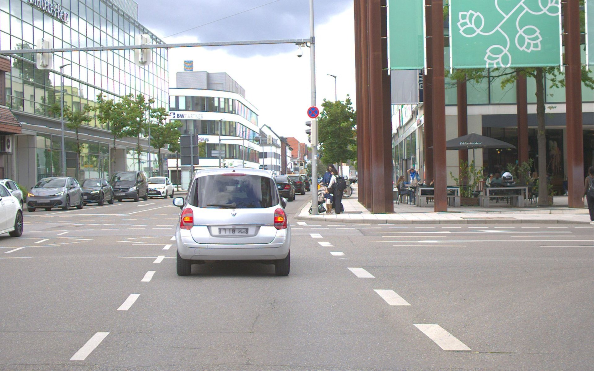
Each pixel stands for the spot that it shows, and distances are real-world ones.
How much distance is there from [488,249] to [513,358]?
39.3ft

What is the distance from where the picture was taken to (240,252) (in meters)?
14.5

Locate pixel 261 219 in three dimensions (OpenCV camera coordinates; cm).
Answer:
(-46, 52, 1463)

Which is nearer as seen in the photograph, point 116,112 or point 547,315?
point 547,315

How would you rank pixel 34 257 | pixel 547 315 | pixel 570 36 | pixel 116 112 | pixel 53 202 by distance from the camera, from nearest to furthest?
pixel 547 315, pixel 34 257, pixel 570 36, pixel 53 202, pixel 116 112

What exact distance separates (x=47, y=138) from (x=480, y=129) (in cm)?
3188

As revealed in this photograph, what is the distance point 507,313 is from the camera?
11.6 m

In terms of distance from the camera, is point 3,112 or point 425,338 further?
point 3,112

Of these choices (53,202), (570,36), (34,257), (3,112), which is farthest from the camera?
(3,112)

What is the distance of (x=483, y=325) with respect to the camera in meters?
10.6

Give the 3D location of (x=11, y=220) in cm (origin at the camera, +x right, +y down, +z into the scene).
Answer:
(-658, 89, 2458)

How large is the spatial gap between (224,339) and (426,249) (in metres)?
11.6

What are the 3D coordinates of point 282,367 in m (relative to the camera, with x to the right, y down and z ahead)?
(-0.09, 1.44, 8.27)

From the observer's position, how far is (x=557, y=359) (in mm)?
8759

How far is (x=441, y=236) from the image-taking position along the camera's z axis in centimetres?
2468

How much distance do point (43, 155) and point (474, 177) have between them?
1284 inches

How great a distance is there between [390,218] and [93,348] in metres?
22.2

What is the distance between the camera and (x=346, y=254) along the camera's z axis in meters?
19.2

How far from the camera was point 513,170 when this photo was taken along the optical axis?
172ft

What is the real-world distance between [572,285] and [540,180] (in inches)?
1381

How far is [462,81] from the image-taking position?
136 ft

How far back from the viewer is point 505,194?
42.4m

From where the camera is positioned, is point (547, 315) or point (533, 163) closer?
point (547, 315)
